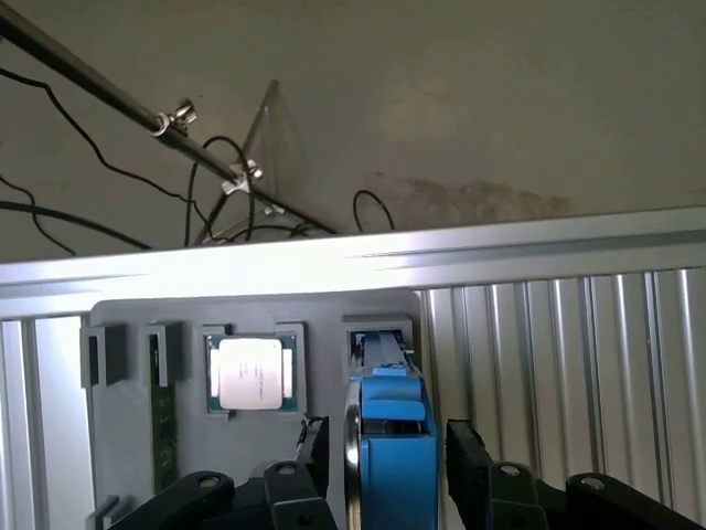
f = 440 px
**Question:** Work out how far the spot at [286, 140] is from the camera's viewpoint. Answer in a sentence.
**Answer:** The depth is 1153 mm.

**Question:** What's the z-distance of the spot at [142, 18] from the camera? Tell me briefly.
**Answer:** Looks like 1180 mm.

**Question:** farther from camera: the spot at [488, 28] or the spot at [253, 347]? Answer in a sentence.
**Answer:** The spot at [488, 28] is deeper.

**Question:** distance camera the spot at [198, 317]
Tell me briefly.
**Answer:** Looks like 278 mm.

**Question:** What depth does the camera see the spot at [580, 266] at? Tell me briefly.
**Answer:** Close to 277 mm.

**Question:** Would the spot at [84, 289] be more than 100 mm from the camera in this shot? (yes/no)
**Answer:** Yes.

